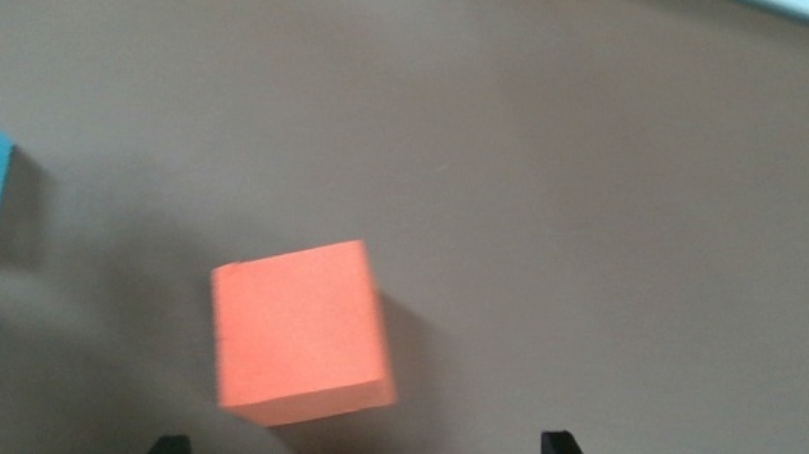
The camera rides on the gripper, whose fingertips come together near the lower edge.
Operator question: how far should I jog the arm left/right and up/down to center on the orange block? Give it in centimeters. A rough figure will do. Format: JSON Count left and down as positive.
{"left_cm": 3, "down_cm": -2}

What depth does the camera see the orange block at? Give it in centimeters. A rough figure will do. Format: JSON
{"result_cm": 24}

